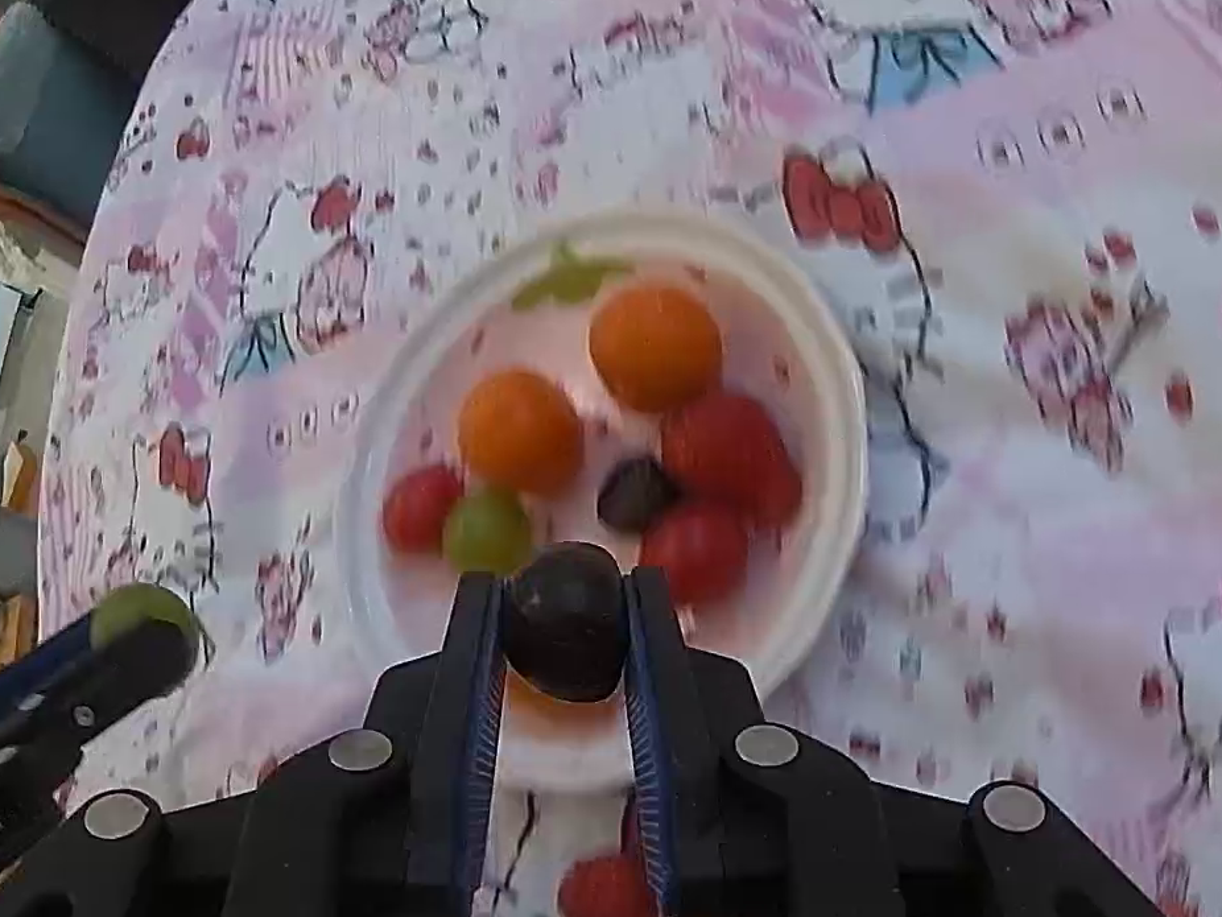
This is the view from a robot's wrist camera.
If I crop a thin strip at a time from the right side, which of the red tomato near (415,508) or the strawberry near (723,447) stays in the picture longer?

the red tomato

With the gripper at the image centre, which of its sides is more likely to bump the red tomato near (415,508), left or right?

left

